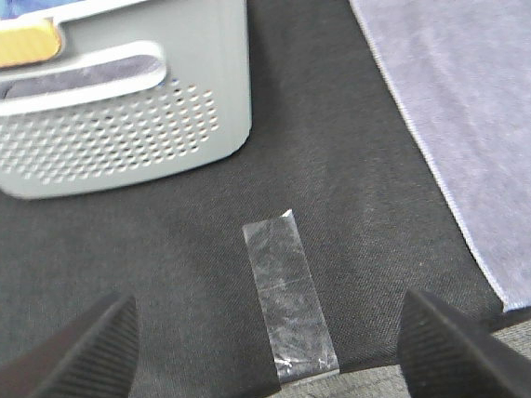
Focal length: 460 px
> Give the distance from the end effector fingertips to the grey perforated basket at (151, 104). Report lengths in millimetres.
238
